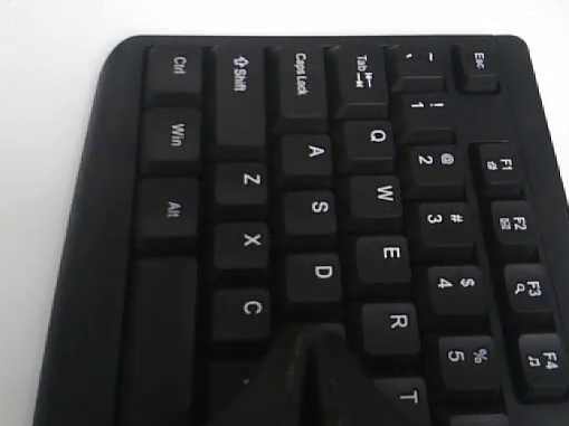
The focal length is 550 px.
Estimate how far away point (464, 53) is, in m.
0.177
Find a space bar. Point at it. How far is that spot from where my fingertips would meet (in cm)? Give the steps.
Where the fingertips would meet: pixel (309, 400), depth ≈ 12.0 cm
Space bar: pixel (158, 357), depth ≈ 13.5 cm
Forward = object depth − fingertip depth = 13.5 − 12.0 = 1.5 cm
Right of the fingertips ≈ -3.7 cm
Down from the fingertips ≈ -0.7 cm
Straight-line distance = √(forward² + right² + down²) = √(1.5² + (-3.7)² + (-0.7)²) = 4.1 cm
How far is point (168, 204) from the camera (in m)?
0.151
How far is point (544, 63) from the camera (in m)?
0.200
